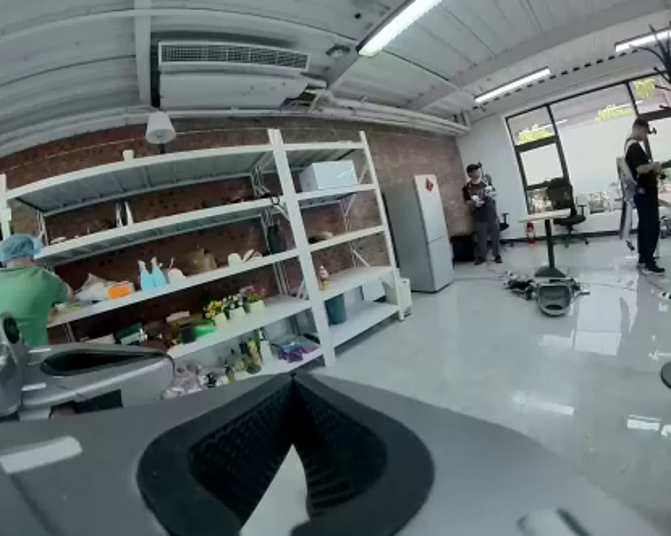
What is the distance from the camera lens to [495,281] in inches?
103.67

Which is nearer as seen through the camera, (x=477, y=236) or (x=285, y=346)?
(x=285, y=346)

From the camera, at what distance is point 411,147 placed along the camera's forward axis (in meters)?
3.473

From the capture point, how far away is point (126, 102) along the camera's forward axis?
55.16 inches

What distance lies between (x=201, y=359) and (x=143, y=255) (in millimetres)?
936

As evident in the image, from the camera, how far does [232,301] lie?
1.553 m

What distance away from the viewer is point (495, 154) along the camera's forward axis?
399.7 cm

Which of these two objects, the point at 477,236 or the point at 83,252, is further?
the point at 477,236

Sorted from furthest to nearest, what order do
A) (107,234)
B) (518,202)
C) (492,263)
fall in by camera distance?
(518,202), (492,263), (107,234)

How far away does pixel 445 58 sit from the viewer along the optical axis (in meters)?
2.164

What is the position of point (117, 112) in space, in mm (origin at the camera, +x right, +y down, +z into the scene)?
(-1628, -1218, 1234)

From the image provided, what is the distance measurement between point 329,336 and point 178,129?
210.6 cm

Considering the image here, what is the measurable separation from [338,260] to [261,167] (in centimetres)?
121.3

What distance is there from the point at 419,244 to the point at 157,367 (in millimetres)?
2849

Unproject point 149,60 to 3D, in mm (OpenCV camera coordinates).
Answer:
(-1163, -1382, 1021)

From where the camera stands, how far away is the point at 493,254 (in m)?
3.516

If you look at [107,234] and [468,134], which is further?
[468,134]

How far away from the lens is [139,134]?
57.74 inches

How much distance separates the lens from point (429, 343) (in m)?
1.791

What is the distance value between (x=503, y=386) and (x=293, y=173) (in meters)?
2.268

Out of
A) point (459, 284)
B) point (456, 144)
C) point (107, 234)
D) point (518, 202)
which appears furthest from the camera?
point (456, 144)

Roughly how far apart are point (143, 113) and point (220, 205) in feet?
3.739

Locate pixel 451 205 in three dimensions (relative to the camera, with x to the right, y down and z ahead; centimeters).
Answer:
(203.8, -106.5, 407.5)
